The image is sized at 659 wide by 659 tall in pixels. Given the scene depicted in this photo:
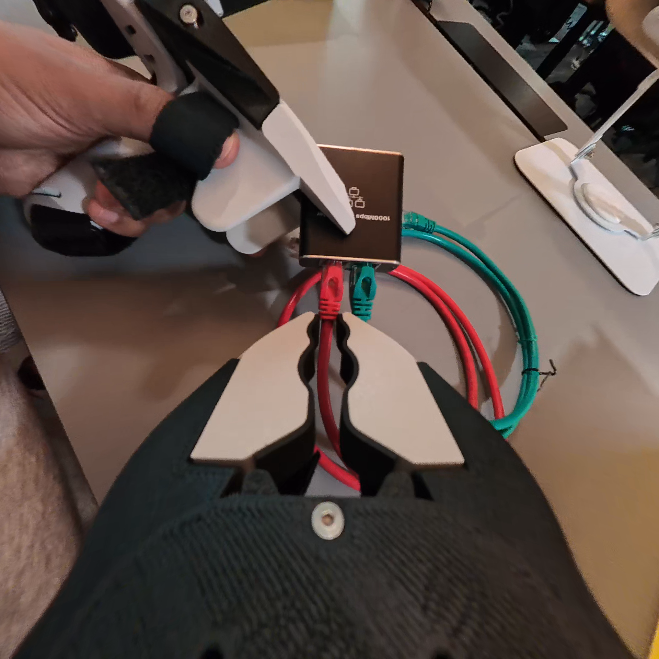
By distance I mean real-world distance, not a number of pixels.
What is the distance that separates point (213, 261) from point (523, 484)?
0.606ft

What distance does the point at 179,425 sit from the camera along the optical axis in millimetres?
72

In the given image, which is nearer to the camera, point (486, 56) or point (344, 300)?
point (344, 300)

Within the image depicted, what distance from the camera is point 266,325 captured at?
0.175 metres

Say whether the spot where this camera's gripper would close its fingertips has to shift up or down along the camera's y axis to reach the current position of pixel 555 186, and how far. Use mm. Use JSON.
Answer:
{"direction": "up", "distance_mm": 173}

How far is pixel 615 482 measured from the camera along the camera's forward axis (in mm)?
209

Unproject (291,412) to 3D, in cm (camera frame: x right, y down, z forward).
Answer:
(-1.0, 2.3, 7.6)

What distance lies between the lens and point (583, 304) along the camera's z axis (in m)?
0.281

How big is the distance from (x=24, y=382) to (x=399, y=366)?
0.581 feet

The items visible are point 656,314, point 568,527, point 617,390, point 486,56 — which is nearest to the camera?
point 568,527

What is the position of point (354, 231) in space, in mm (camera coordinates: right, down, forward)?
(12, -49, 139)

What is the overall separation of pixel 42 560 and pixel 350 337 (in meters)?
0.155

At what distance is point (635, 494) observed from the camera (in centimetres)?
21.0

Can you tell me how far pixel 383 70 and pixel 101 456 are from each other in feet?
1.506

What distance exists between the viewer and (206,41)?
9.9cm

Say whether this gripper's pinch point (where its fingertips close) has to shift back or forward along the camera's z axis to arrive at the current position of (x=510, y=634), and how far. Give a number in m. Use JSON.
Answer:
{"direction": "back", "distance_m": 0.107}

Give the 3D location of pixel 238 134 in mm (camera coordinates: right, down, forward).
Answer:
(-39, -83, 119)

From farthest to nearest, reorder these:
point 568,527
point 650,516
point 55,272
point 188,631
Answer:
1. point 650,516
2. point 568,527
3. point 55,272
4. point 188,631

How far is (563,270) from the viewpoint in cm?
29.3

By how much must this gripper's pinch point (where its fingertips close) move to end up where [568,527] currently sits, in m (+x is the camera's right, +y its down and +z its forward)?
(0.159, 0.139, 0.039)

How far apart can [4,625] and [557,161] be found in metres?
0.616

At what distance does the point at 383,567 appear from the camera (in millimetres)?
45

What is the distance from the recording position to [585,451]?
21.2 cm

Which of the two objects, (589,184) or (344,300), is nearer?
(344,300)

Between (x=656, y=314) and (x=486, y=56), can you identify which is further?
(x=486, y=56)

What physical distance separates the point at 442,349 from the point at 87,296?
22.6 cm

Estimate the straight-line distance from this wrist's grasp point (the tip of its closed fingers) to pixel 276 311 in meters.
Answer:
0.049
